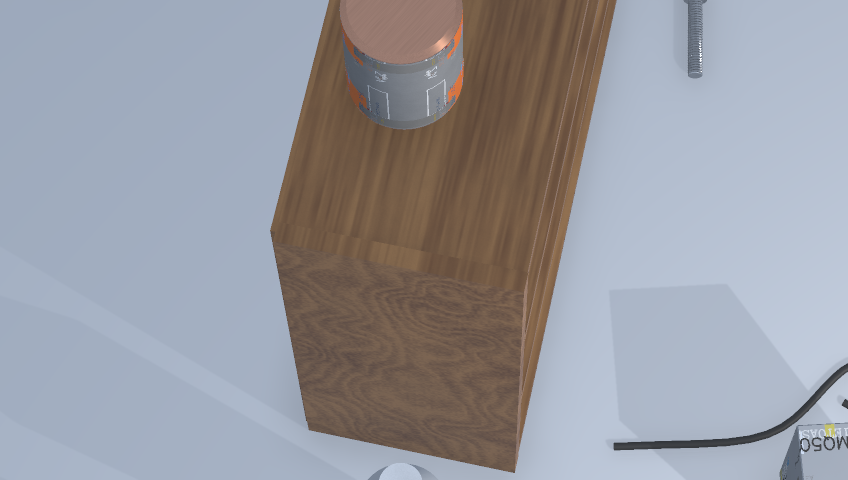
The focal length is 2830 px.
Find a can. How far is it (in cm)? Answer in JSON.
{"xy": [403, 59], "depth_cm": 168.7}
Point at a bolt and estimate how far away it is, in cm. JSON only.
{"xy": [695, 37], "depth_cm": 224.0}
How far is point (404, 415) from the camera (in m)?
2.054
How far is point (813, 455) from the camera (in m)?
2.003
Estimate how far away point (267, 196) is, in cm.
221.4
